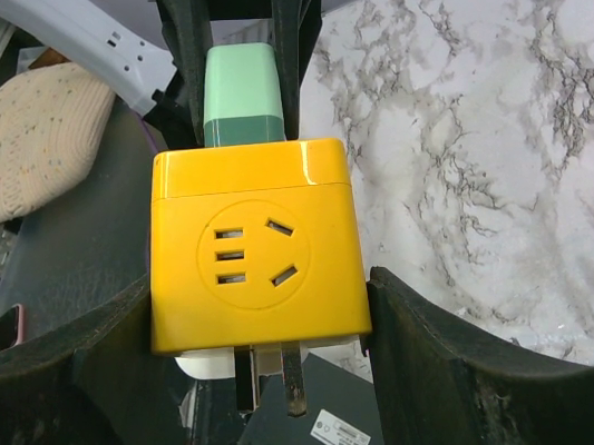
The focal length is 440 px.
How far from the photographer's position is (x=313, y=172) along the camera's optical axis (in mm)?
126

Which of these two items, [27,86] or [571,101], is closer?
[571,101]

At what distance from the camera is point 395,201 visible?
0.45 m

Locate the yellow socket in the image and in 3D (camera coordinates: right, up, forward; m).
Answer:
[256, 244], at (-0.011, -0.006, 0.118)

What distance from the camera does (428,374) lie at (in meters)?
0.08

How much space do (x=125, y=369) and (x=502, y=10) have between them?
1.848 feet

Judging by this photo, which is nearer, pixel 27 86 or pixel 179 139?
pixel 179 139

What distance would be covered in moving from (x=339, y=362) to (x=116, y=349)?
0.33 meters

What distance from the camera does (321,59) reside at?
2.005 ft

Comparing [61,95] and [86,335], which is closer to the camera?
[86,335]

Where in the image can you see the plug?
[241, 94]

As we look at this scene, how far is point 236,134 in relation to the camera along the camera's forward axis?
13.9cm

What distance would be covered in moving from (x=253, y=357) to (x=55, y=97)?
81.6 cm

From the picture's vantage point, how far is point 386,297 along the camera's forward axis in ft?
0.37

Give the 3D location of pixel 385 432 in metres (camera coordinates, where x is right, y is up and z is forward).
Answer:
(0.024, -0.058, 0.121)

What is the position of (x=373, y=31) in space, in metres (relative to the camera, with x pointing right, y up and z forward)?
(0.104, 0.259, 0.587)

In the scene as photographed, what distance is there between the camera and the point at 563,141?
392mm

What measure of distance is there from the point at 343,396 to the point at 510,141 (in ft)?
0.93

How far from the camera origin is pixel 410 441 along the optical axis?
9.3cm
